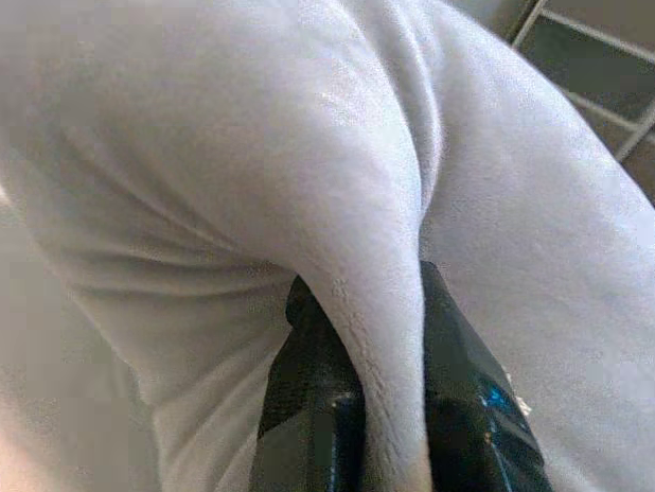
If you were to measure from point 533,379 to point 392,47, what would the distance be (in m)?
0.081

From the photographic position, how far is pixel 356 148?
0.063 m

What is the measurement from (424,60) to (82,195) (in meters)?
0.087

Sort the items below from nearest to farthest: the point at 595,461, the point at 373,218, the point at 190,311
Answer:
1. the point at 373,218
2. the point at 595,461
3. the point at 190,311

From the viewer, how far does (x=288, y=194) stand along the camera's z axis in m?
0.062

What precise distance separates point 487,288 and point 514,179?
30 mm

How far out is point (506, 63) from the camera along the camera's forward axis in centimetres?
11.6

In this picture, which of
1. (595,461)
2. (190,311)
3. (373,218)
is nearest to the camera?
(373,218)

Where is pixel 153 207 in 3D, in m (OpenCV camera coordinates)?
(-0.037, -0.008, 0.093)

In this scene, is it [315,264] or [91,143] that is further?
[91,143]

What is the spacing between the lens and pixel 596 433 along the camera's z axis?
8.5 centimetres

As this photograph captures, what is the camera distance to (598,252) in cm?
10.4

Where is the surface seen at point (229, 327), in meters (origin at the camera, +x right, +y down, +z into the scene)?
(-0.025, 0.021, 0.111)

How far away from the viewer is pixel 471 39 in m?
0.115

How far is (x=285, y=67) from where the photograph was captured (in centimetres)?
6.7

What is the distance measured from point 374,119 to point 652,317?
86mm

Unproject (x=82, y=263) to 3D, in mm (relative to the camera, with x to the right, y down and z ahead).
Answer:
(-63, 5, 112)

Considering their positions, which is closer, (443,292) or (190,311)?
(443,292)

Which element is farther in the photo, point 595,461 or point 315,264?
point 595,461

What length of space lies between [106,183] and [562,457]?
107 millimetres

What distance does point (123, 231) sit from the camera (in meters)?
0.102

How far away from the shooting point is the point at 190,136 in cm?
7.0

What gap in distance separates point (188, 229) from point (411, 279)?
54mm
